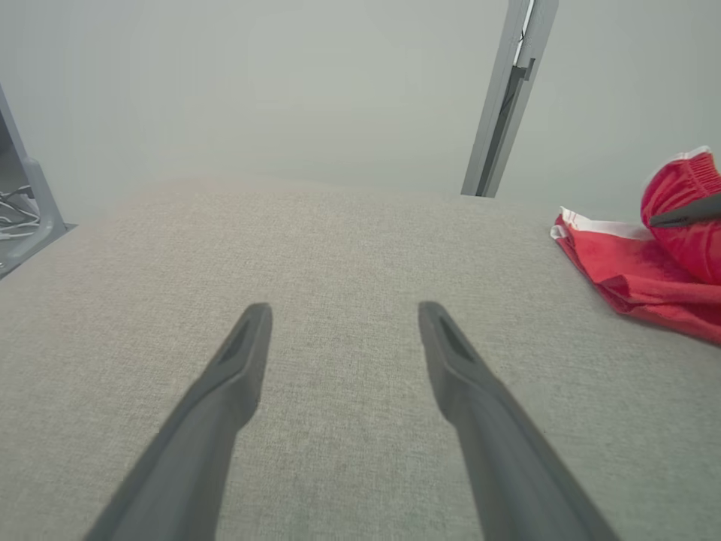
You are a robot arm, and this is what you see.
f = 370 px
<question>What depth does the camera see point [287, 49] at? (in inches)</question>
<answer>25.3</answer>
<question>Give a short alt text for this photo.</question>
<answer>Open gripper over a mostly bare table</answer>
<question>depth of the garment @ [697, 256]
(in inches)</question>
<answer>10.6</answer>
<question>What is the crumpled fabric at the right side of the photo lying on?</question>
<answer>It is lying on the grey, fabric-like tabletop.</answer>
<question>Guess how far point [695, 384] is from the lens. (in inches)</question>
<answer>8.6</answer>
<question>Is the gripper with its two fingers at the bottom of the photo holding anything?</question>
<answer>No, there is nothing between its two fingers.</answer>
<question>What's the distance from my viewpoint to point [321, 28]? (in inches)</question>
<answer>24.4</answer>
